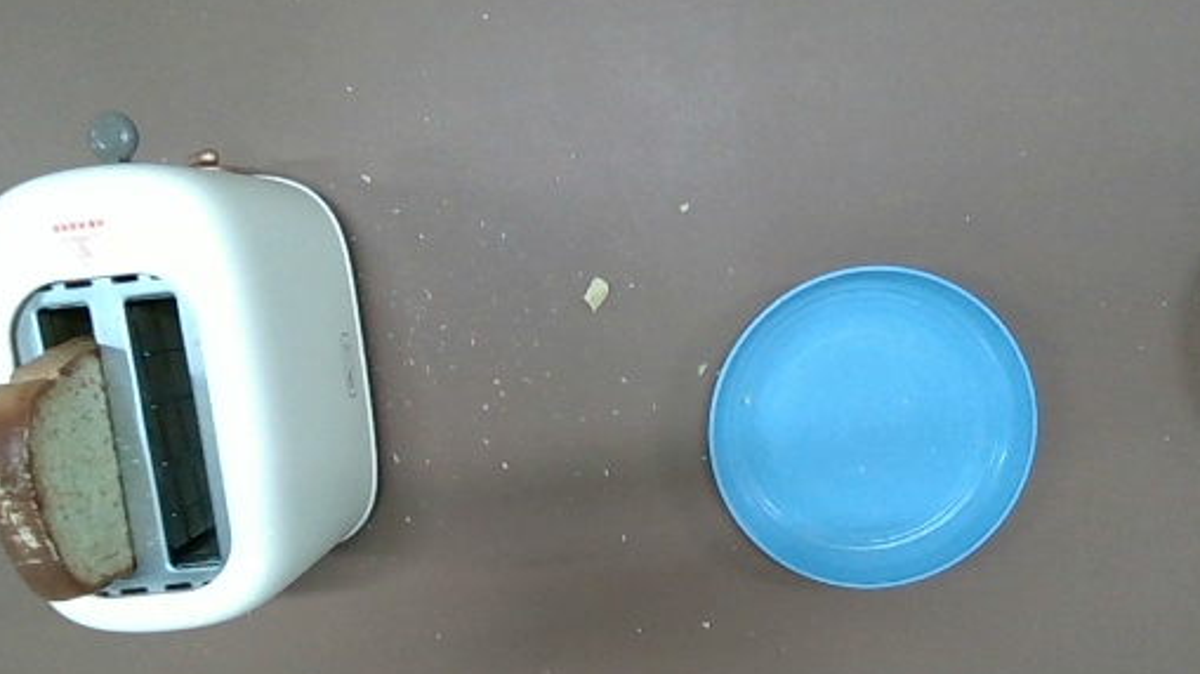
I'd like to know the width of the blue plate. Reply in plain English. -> 197 mm
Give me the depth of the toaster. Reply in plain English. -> It's roughly 410 mm from the lens.
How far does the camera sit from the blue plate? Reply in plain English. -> About 569 mm from the camera.
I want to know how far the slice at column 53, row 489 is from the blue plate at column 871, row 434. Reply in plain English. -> 434 mm or so.
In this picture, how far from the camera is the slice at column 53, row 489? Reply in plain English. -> It's 375 mm away.
